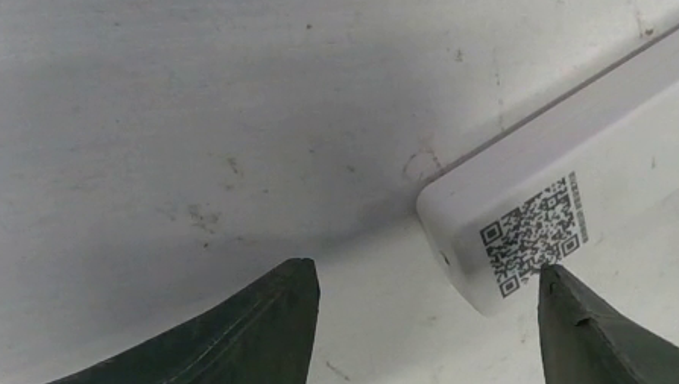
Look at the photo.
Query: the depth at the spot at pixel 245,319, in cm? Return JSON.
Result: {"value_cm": 10.7}
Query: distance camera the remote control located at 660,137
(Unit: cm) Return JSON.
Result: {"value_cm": 15.9}
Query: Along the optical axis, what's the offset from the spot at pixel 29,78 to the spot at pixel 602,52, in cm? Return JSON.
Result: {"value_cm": 4.3}
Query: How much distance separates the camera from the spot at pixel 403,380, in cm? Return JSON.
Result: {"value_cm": 19.7}
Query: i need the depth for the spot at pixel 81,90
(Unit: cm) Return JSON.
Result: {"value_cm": 12.7}
